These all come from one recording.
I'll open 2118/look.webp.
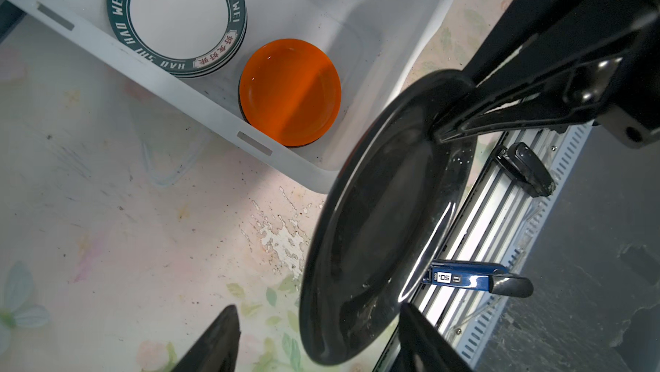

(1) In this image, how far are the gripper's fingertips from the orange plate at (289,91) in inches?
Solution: About 13.1 inches.
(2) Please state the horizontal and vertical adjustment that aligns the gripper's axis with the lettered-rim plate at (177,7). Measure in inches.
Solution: Left 7.8 inches, up 5.0 inches.
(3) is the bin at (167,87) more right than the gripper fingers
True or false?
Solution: False.
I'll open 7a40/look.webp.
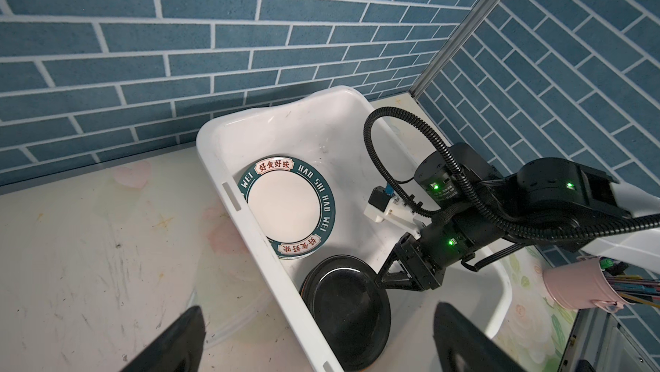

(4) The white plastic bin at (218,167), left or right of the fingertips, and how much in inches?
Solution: Left 4.6 inches.
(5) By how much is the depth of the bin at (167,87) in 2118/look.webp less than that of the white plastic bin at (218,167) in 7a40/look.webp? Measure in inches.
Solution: 2.7 inches.
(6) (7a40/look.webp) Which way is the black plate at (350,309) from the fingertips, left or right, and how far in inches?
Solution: Right 2.2 inches.
